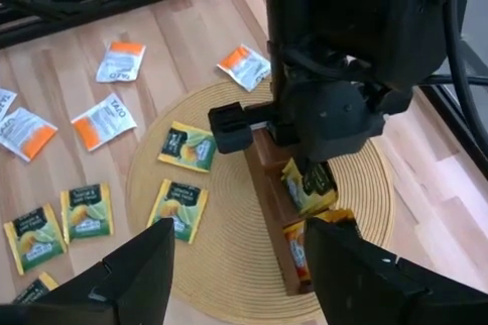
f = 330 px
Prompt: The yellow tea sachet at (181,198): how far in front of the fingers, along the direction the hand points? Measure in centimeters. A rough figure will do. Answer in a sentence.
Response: Along where the gripper points, the separation between its tips and the yellow tea sachet at (181,198) is 32 centimeters.

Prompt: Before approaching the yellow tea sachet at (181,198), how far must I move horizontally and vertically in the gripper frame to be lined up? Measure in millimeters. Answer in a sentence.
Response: In the gripper frame, pointing the fingers straight at the yellow tea sachet at (181,198) calls for a shift of 56 millimeters to the left and 127 millimeters down.

